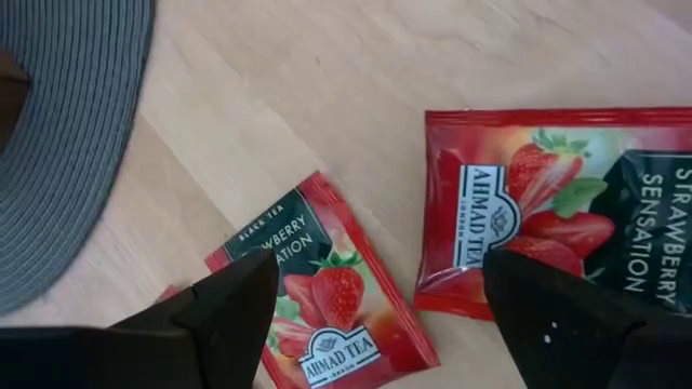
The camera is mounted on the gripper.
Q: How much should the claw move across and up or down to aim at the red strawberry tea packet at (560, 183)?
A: right by 4.4 cm, then up by 2.7 cm
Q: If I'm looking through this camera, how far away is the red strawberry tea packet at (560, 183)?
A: about 8.9 cm
